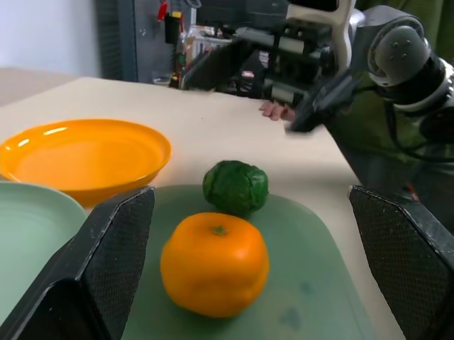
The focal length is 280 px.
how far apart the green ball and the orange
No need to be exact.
About 4in.

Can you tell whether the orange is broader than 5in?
Nope.

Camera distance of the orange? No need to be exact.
About 6in.

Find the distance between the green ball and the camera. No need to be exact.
About 10in.

